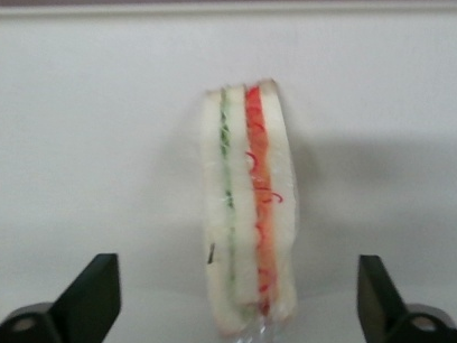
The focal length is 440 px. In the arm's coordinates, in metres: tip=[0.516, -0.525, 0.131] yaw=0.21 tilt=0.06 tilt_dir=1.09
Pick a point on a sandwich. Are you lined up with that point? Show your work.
Sandwich: at (245, 210)
Going straight down, the gripper lands at: (245, 213)
Gap right in the image ≈ 0.000 m
Gap up in the image ≈ 0.001 m
Image right, in the arm's axes = (cos(yaw), sin(yaw)) = (cos(0.21), sin(0.21)) = (0.978, 0.208)
Image up, in the arm's axes = (-sin(yaw), cos(yaw)) = (-0.208, 0.978)
Move = gap right × image right + gap up × image up = 0.000 × (0.978, 0.208) + 0.001 × (-0.208, 0.978) = (0.000, 0.001) m
Target = tip + move = (0.516, -0.525) + (0.000, 0.001) = (0.516, -0.524) m
Distance to move = √(0.000² + 0.001²) = 0.001 m
Lined up (within 0.02 m)? 0.001 < 0.02, so yes
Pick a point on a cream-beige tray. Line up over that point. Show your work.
Cream-beige tray: at (58, 141)
Going straight down, the gripper lands at: (245, 213)
Gap right in the image ≈ -0.123 m
Gap up in the image ≈ 0.028 m
Image right, in the arm's axes = (cos(yaw), sin(yaw)) = (cos(0.21), sin(0.21)) = (0.978, 0.208)
Image up, in the arm's axes = (-sin(yaw), cos(yaw)) = (-0.208, 0.978)
Move = gap right × image right + gap up × image up = -0.123 × (0.978, 0.208) + 0.028 × (-0.208, 0.978) = (-0.126, 0.002) m
Target = tip + move = (0.516, -0.525) + (-0.126, 0.002) = (0.390, -0.523) m
Distance to move = √((-0.126)² + 0.002²) = 0.126 m
Already lined up (within 0.02 m)? 0.126 ≥ 0.02, so no
